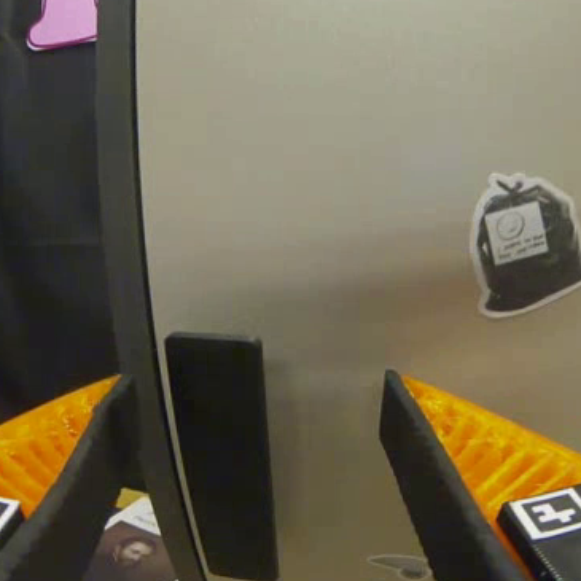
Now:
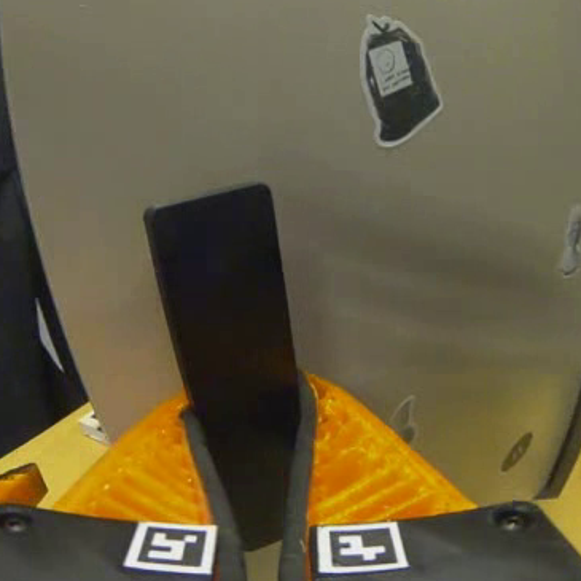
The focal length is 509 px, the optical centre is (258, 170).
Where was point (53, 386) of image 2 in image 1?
out of view
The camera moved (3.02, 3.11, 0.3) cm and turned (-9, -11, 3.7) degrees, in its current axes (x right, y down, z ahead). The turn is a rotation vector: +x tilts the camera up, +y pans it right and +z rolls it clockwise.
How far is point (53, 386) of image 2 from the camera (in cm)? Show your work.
In image 1: out of view, so can't triangulate
Depth: about 98.1 cm
